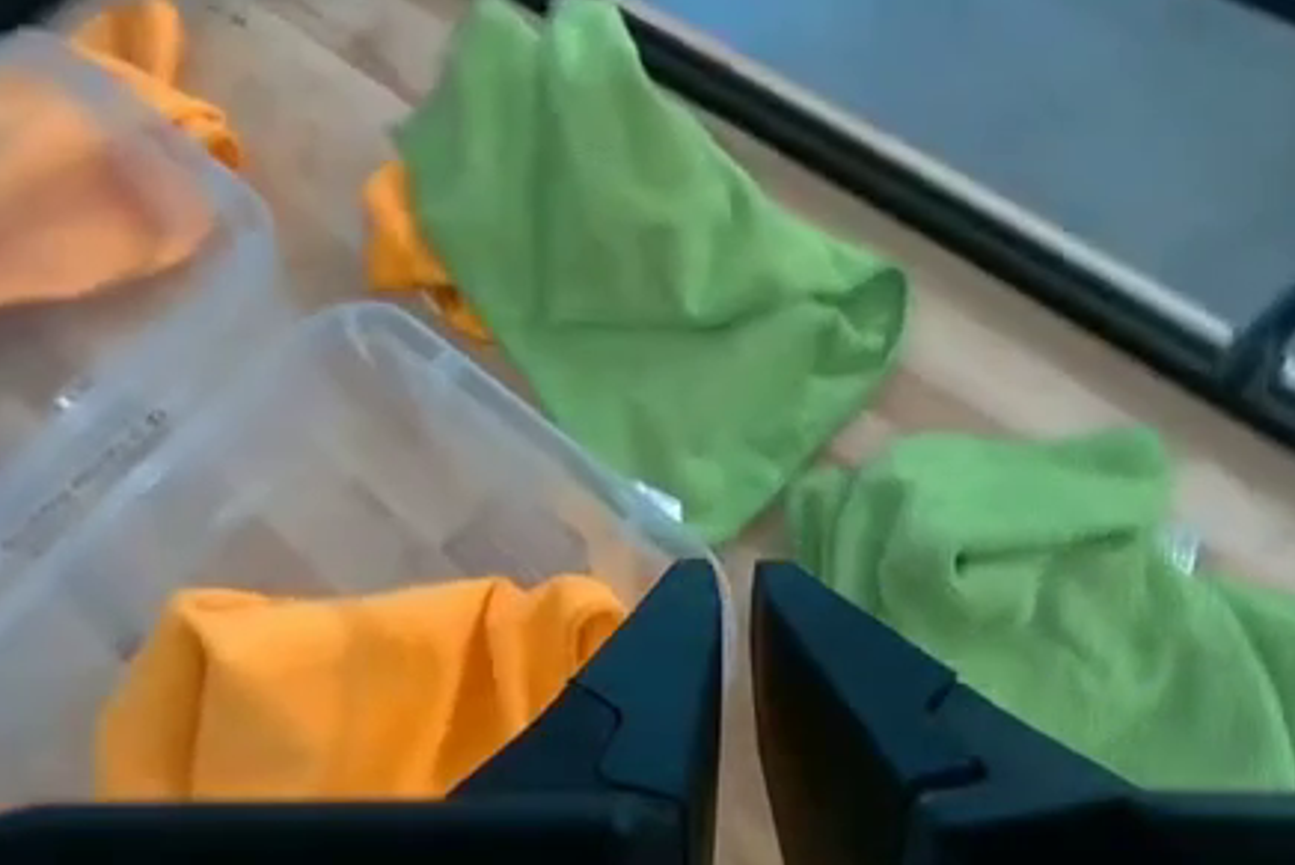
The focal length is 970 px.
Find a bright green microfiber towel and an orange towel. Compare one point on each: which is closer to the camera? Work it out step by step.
Bright green microfiber towel: at (690, 319), depth ~ 45.6 cm
Orange towel: at (295, 700), depth ~ 32.7 cm
Comparison: 32.7 < 45.6
Closer: orange towel
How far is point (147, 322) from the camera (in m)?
0.516
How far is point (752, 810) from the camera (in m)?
0.391
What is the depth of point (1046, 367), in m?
0.460
